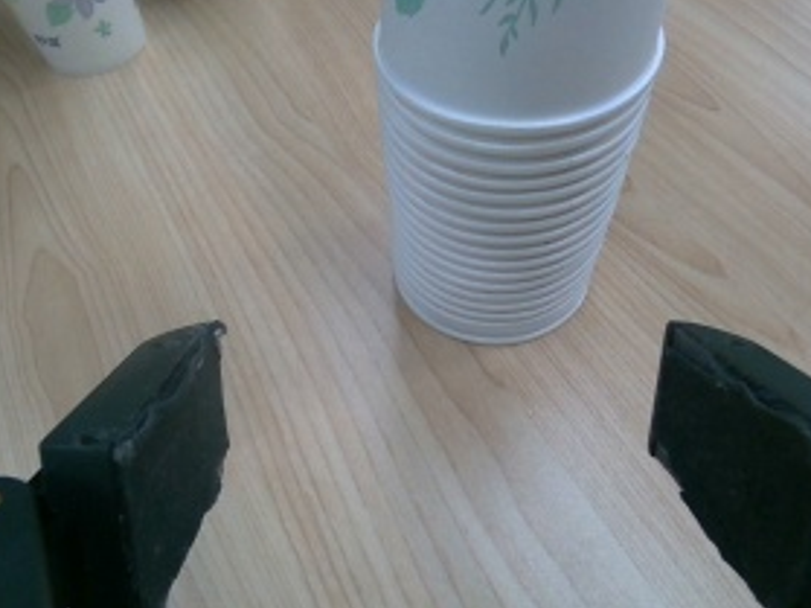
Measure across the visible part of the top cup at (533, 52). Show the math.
Physical span ≈ 6.4 cm
Endpoints: (379, 52), (655, 52)
Span in pixels = 655 − 379 = 276 px
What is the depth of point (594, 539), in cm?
18.4
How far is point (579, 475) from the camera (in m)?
0.194
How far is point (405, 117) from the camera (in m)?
0.156
